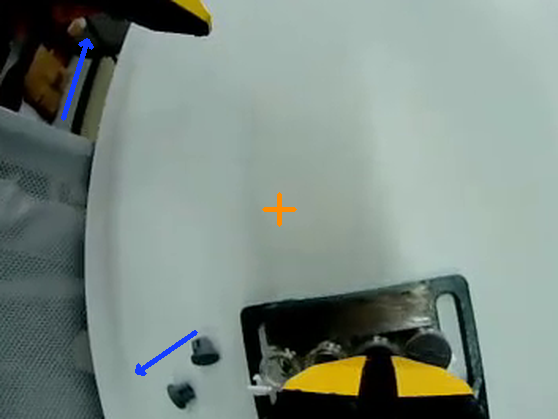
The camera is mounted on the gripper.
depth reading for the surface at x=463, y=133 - 19.2 cm
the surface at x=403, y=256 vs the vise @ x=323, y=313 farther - The surface at x=403, y=256
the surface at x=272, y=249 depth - 21.0 cm
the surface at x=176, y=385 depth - 20.7 cm
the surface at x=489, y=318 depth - 15.9 cm
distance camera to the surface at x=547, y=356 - 14.0 cm
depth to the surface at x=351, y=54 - 23.4 cm
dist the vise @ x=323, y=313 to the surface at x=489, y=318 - 10.1 cm
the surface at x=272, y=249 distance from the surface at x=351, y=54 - 15.6 cm
